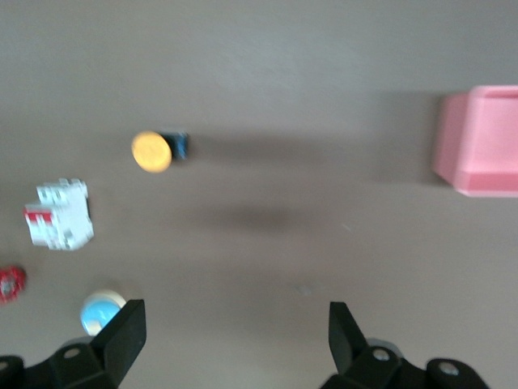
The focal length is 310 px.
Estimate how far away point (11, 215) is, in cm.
43.1
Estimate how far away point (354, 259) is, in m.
0.431
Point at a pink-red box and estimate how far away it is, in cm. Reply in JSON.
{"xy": [481, 142], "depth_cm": 38.0}
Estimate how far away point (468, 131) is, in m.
0.323
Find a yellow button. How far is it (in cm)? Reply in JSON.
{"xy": [152, 151], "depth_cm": 32.2}
